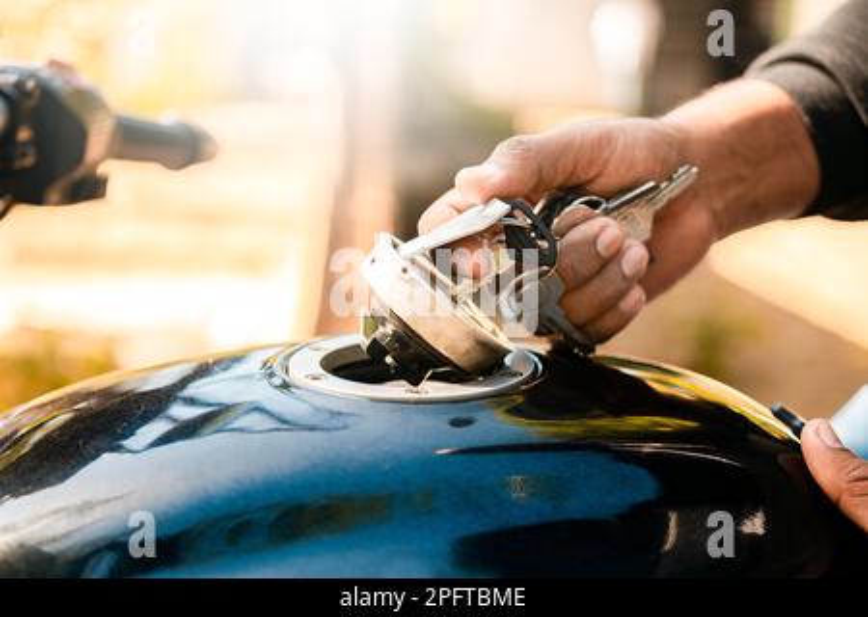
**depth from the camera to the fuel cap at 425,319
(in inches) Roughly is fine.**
roughly 27 in

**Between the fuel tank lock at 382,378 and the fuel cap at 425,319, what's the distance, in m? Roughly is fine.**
roughly 0.07 m

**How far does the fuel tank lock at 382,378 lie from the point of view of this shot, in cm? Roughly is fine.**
roughly 75 cm

